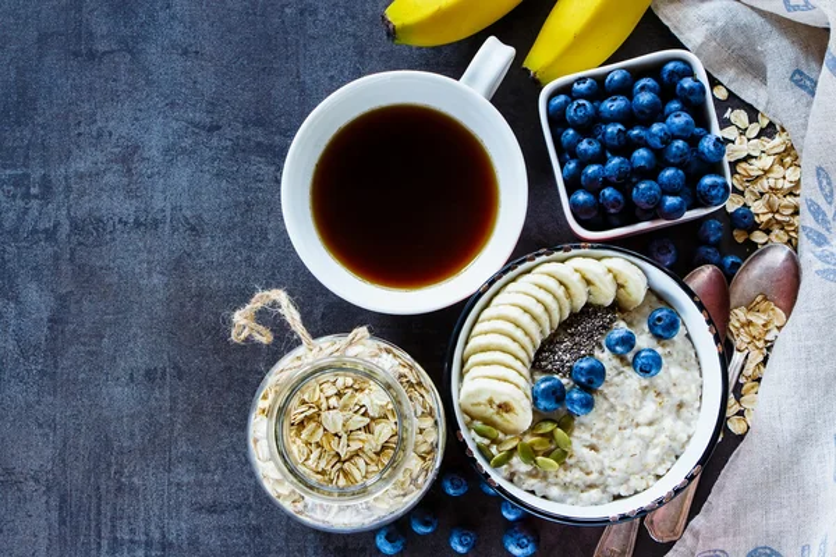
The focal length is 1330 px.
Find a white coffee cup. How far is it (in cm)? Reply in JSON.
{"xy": [435, 98], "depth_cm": 62.8}
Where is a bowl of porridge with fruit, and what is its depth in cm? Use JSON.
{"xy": [585, 383], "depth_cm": 59.6}
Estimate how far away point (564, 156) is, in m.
0.637
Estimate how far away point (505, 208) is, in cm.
63.0
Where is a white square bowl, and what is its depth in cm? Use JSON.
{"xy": [634, 70], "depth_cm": 63.4}
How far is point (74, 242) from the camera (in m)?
0.665
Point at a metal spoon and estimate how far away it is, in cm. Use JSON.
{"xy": [743, 291], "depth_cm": 65.1}
